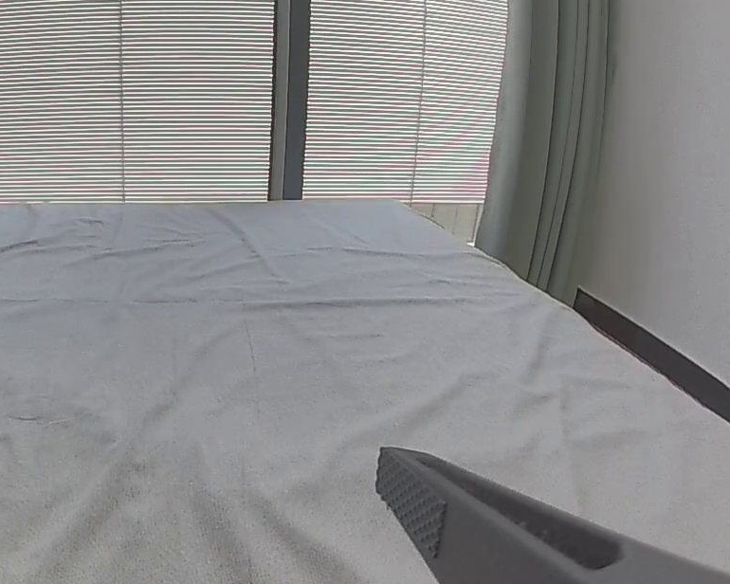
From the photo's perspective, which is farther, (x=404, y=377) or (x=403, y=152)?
(x=403, y=152)

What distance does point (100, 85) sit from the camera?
1.246 m

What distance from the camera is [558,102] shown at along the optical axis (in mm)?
1632

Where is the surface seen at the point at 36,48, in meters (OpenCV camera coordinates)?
(-0.935, -0.732, 1.116)

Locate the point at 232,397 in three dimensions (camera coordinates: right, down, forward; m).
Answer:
(-0.153, 0.132, 0.591)

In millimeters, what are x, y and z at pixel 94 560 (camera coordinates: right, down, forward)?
(-200, 235, 348)

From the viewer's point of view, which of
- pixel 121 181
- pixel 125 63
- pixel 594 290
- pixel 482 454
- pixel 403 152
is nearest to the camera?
pixel 482 454

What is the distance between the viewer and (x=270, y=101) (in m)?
1.500

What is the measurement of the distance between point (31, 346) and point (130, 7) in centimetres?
115.4

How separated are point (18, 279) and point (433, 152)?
1.348m

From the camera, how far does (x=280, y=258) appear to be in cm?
103.4

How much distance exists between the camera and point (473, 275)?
1.095m

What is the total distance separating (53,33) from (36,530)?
1.407 meters

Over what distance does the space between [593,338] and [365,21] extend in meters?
1.110

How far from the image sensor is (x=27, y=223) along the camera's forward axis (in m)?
0.995

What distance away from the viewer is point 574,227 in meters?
1.804

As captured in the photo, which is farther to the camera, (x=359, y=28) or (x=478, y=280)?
(x=359, y=28)

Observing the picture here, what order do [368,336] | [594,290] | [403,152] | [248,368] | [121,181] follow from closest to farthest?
[248,368], [368,336], [121,181], [403,152], [594,290]

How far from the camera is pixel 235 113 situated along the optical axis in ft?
4.810

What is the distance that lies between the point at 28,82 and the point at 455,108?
1397 mm

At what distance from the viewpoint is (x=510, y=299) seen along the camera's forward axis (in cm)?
101.0

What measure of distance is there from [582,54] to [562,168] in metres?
0.376

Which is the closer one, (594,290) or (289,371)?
(289,371)
